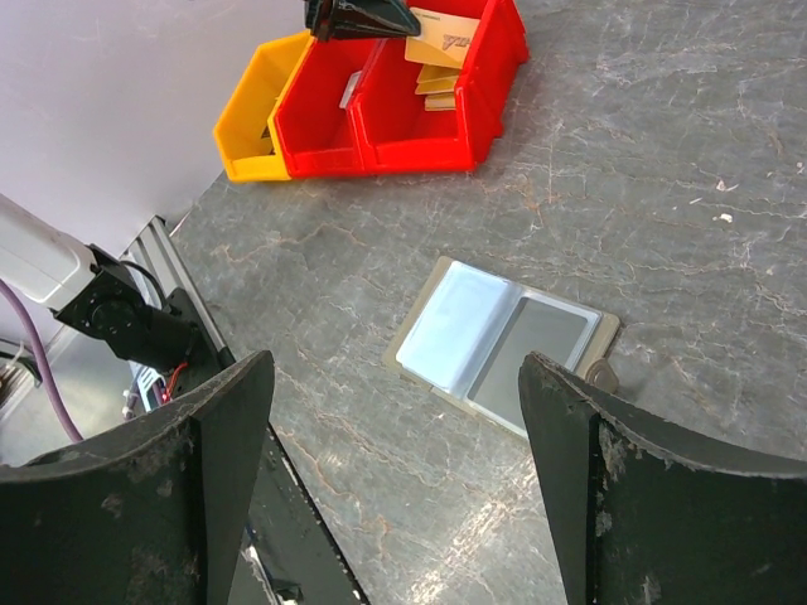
How far ahead along the tool axis is the tan-orange card near (441, 44) from the TCP (centimeters)?
Estimated 40.0cm.
Right or left: which way to slide the gripper toward the tan-orange card near (441, 44)?
Right for the tan-orange card near (441, 44).
